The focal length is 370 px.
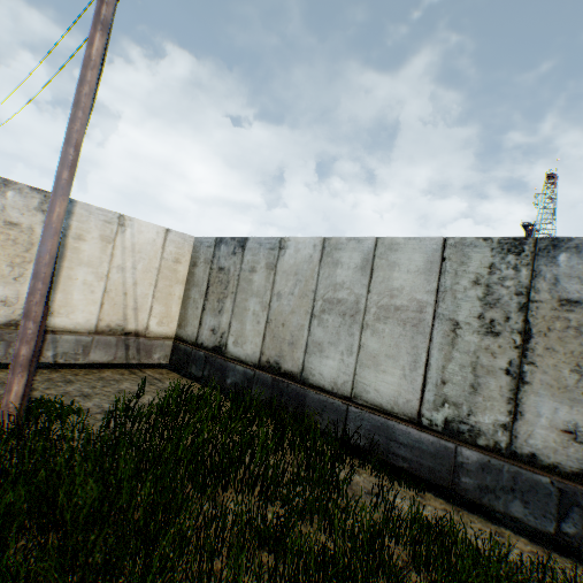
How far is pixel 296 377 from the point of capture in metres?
7.31

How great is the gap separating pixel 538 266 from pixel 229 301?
21.2 feet

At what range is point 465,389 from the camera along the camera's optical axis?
5.21 metres

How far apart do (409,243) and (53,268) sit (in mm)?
5288

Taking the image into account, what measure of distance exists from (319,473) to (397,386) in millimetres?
1864

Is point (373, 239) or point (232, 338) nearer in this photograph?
point (373, 239)

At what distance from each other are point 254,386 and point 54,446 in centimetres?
423

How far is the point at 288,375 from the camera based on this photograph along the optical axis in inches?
294

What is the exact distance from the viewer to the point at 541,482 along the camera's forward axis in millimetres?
4456

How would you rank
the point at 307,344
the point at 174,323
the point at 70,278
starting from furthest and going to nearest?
the point at 174,323 → the point at 70,278 → the point at 307,344

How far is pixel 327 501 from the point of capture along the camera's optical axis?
4.24m

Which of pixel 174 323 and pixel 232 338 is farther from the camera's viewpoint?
pixel 174 323

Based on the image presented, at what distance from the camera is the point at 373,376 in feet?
20.4

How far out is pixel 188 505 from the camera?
380cm

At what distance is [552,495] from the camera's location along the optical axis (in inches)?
172

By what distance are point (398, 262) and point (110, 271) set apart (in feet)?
22.3

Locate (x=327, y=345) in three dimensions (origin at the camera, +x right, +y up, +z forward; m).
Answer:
(0.68, -1.01, 6.93)

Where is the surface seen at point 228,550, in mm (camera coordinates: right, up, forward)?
(-543, -2241, 3269)

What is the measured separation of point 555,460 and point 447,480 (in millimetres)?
1389

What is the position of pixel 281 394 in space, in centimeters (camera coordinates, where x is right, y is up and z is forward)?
(-20, -207, 745)

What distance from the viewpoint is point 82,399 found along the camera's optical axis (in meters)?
6.77

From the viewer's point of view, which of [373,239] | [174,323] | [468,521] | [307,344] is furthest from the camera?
[174,323]

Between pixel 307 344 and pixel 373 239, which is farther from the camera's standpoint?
pixel 307 344
